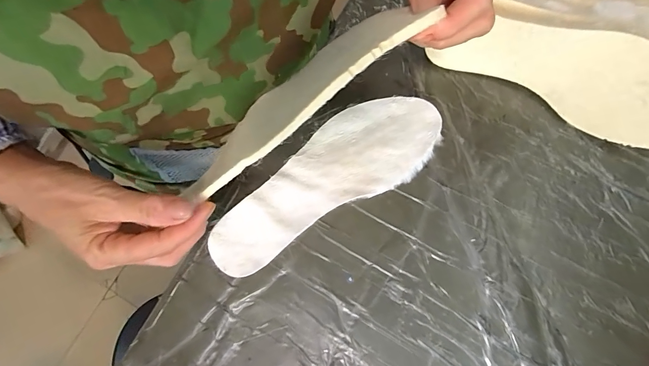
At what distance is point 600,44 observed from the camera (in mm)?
331

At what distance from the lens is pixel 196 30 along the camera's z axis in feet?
0.61

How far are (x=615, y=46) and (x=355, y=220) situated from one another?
302mm

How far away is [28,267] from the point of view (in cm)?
151.6

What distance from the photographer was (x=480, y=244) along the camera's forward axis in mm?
355

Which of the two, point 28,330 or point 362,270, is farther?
point 28,330

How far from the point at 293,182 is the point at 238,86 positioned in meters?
0.13

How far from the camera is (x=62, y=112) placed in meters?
0.19

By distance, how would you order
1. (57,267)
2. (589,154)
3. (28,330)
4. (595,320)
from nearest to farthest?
1. (595,320)
2. (589,154)
3. (28,330)
4. (57,267)

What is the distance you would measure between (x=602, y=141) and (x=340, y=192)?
0.29 meters

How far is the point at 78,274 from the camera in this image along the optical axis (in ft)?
5.58

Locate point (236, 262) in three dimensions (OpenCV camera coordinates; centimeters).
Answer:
(-8.9, 8.1, 34.7)

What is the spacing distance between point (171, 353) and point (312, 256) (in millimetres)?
167

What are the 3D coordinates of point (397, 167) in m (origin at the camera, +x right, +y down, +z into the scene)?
(0.079, -0.017, 0.366)

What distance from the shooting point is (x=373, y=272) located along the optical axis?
352mm

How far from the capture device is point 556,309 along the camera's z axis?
336mm

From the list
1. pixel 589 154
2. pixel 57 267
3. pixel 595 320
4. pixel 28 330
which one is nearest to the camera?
pixel 595 320

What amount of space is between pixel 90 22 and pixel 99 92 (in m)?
0.05

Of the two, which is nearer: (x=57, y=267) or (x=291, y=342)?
(x=291, y=342)

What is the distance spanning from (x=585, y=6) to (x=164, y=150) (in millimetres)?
442

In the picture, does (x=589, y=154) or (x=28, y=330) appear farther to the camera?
(x=28, y=330)

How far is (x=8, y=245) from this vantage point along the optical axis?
1.09m

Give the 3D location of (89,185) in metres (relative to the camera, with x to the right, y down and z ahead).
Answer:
(-0.157, 0.002, 0.227)
